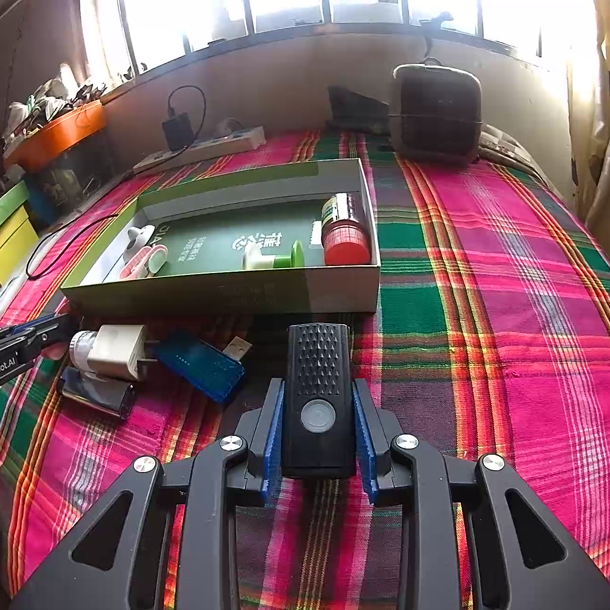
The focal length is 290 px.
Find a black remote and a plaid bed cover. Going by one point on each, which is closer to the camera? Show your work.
Black remote: pixel (317, 414), depth ≈ 10.6 cm
Plaid bed cover: pixel (505, 339), depth ≈ 14.2 cm
Compare the depths: 10.6 < 14.2
Closer: black remote
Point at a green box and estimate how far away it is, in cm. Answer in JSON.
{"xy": [323, 289], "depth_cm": 15.3}
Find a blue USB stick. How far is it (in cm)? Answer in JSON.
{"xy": [193, 359], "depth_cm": 14.0}
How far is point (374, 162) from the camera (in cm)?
32.3
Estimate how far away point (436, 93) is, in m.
0.243
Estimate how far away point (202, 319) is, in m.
0.177
